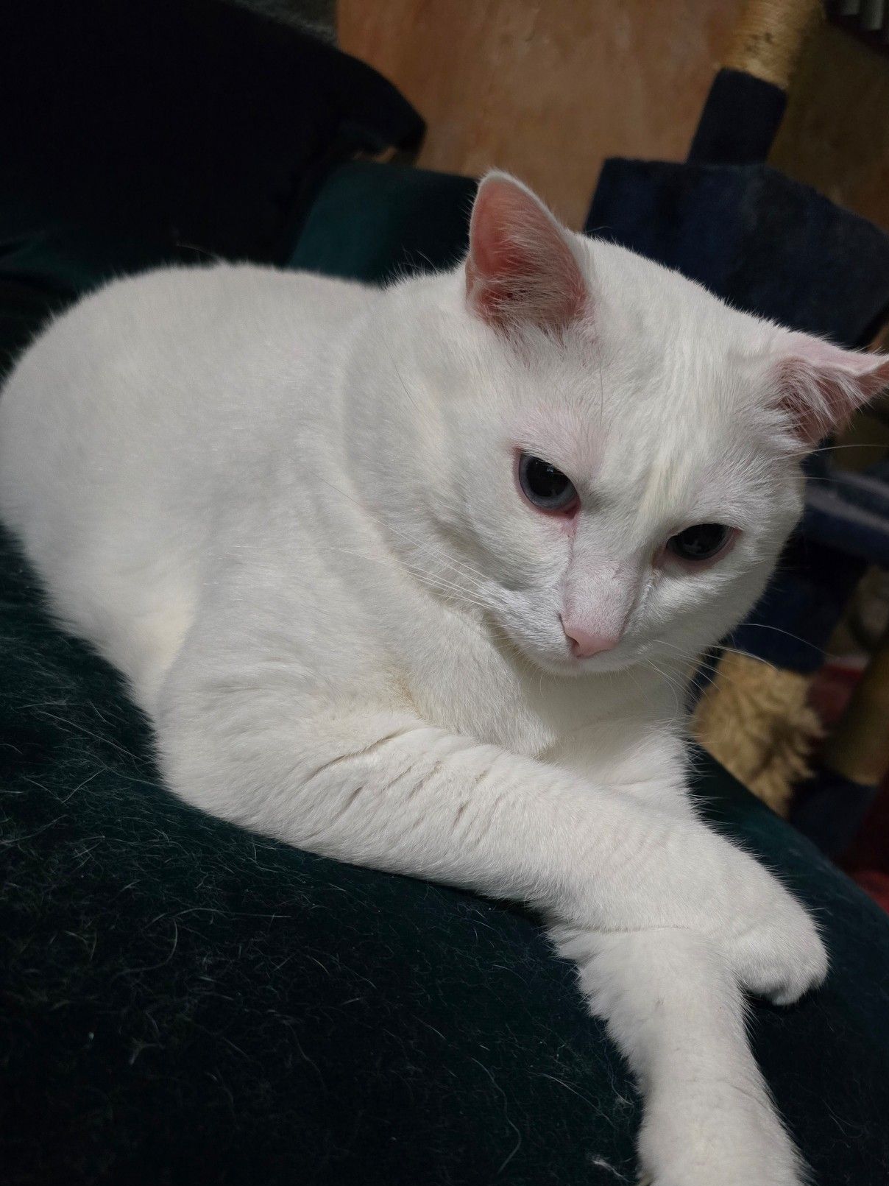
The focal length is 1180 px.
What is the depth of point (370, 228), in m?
0.626
